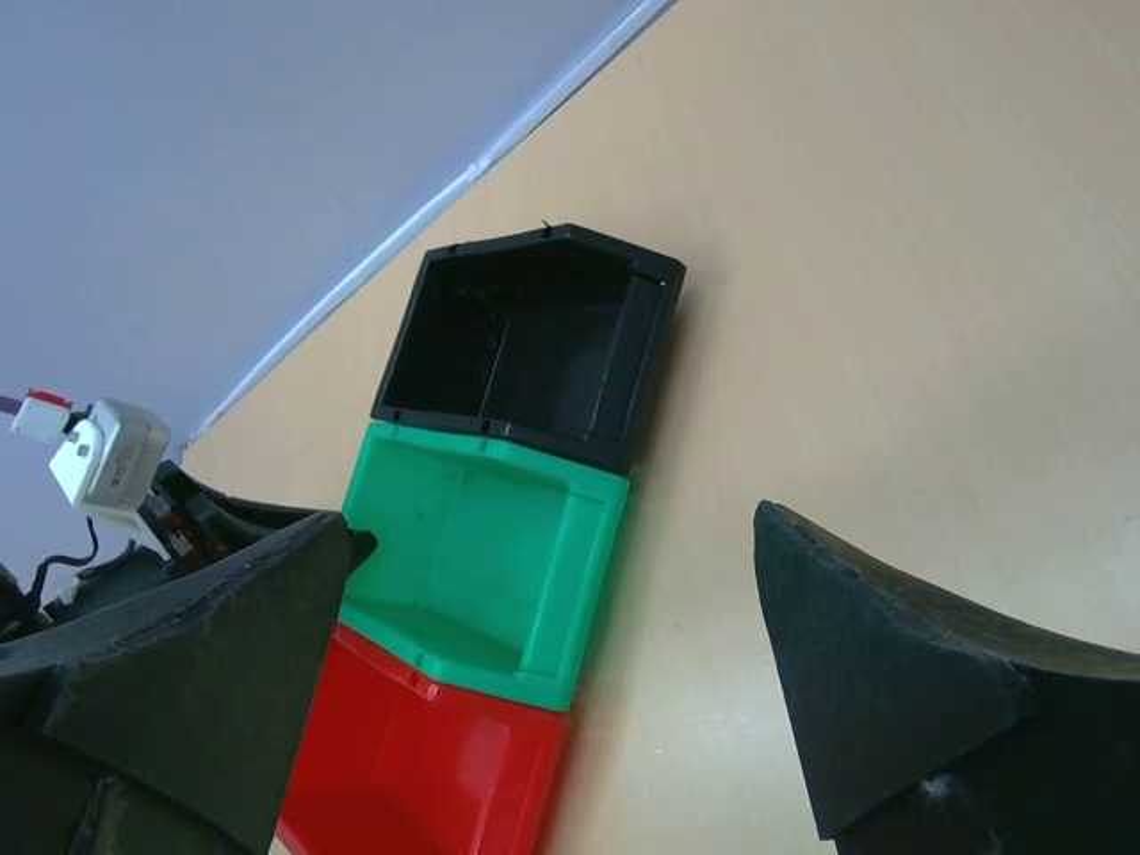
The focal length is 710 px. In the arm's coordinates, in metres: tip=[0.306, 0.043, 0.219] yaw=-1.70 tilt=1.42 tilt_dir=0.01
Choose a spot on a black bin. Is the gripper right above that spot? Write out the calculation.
Black bin: at (531, 333)
Spot straight below the gripper: (896, 649)
Gap right in the picture ≈ -0.190 m
Gap up in the picture ≈ 0.235 m
Picture right, in the arm's axes = (cos(yaw), sin(yaw)) = (cos(-1.70), sin(-1.70)) = (-0.129, -0.992)
Picture up, in the arm's axes = (-sin(yaw), cos(yaw)) = (0.992, -0.129)
Move = gap right × picture right + gap up × picture up = -0.190 × (-0.129, -0.992) + 0.235 × (0.992, -0.129) = (0.258, 0.158) m
Goal = tip + move = (0.306, 0.043) + (0.258, 0.158) = (0.564, 0.201) m
Length of the move = √(0.258² + 0.158²) = 0.303 m
Lined up (within 0.02 m)? 0.303 ≥ 0.02, so no
